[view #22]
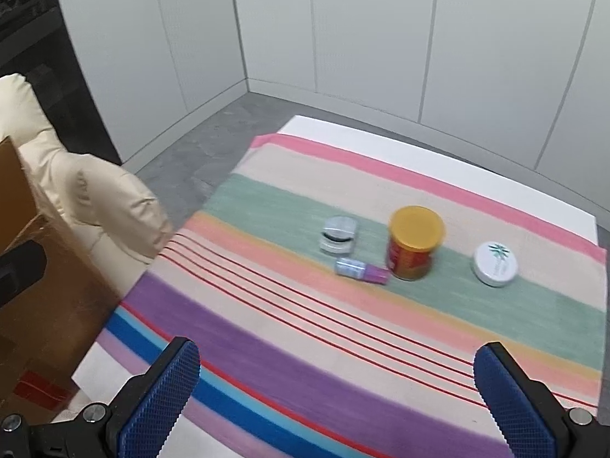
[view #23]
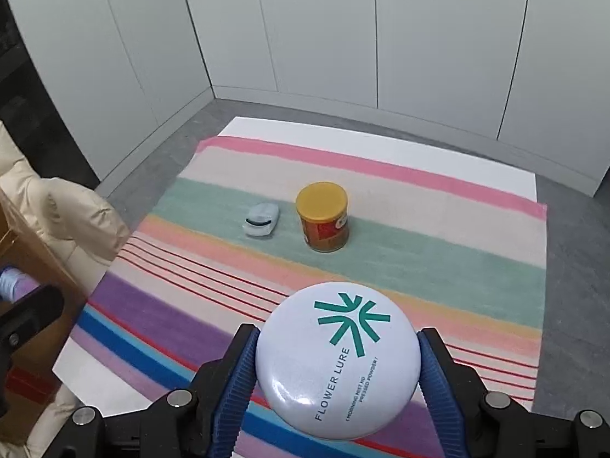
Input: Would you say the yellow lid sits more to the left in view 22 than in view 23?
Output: No.
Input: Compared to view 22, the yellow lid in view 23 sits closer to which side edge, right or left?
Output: Left.
